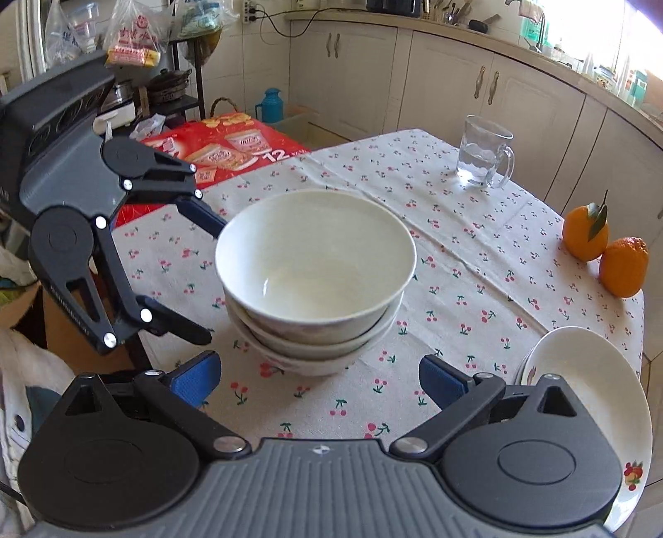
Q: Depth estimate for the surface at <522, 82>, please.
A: 74.4 centimetres
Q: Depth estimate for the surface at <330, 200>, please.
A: 20.6 centimetres
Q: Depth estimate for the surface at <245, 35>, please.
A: 126.2 centimetres
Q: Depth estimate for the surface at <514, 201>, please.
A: 40.8 centimetres
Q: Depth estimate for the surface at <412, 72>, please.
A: 106.8 centimetres
